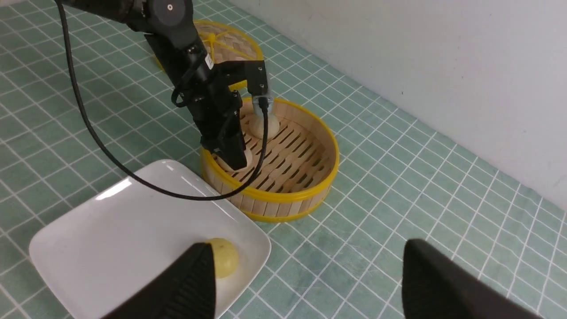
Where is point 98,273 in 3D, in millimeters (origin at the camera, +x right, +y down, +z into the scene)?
(-246, 135, 513)

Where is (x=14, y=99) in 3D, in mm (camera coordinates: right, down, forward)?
(-469, -115, 681)

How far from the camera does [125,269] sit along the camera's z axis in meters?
0.523

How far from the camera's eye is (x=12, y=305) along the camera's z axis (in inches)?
18.44

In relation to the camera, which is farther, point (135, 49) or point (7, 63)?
point (135, 49)

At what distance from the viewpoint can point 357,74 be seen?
0.938 m

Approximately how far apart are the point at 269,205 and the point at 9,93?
1.623ft

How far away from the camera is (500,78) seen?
29.20 inches

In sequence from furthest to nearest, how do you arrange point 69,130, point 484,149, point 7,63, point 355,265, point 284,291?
point 484,149 > point 7,63 > point 69,130 > point 355,265 > point 284,291

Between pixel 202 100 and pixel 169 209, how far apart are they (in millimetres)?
188

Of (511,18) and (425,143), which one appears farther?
(425,143)

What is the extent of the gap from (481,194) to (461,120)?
0.162m

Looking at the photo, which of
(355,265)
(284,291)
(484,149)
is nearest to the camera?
(284,291)

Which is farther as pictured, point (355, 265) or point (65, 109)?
point (65, 109)

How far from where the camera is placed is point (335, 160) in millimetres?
660

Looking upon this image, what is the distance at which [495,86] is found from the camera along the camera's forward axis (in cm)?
75.7

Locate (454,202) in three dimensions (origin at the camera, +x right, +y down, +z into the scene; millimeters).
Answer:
(299, 66, 742)

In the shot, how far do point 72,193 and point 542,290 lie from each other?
0.742m

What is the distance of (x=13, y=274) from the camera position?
492 mm

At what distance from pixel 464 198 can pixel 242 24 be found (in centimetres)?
66.1

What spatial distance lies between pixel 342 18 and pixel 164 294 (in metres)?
0.886

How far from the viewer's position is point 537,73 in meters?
0.698

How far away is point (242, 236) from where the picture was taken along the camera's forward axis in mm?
586
